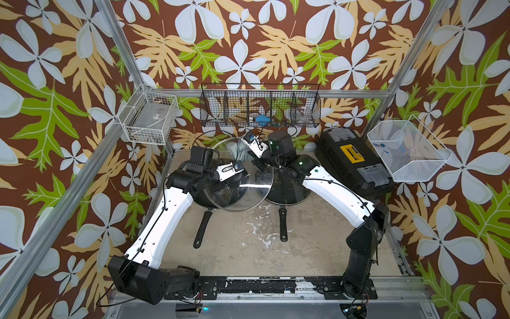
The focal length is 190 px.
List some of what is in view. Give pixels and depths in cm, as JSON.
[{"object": "black wire basket", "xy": [285, 105], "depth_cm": 98.9}]
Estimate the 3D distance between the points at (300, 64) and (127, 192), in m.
0.941
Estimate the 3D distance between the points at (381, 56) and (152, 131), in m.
1.013
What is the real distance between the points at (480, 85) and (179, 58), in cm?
105.0
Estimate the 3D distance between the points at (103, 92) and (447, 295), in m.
1.411
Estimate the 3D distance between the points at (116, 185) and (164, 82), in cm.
51.9
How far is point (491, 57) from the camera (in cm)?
54.5
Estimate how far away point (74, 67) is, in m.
0.599
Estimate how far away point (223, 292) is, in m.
0.752
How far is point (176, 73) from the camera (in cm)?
89.4
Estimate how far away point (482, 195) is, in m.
0.555
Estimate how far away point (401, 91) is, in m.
0.910
